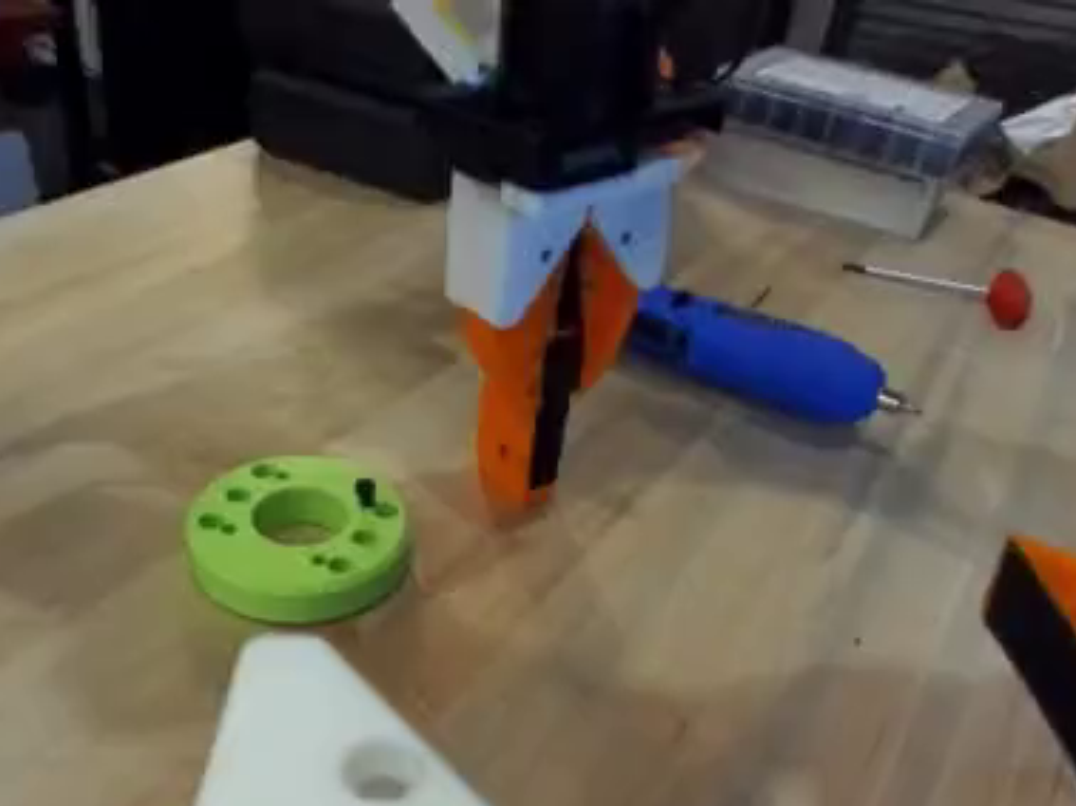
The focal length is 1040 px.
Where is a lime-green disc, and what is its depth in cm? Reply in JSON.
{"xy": [300, 522], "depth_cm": 44.0}
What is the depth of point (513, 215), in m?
0.360
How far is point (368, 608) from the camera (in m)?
0.409
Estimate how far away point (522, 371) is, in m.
0.429
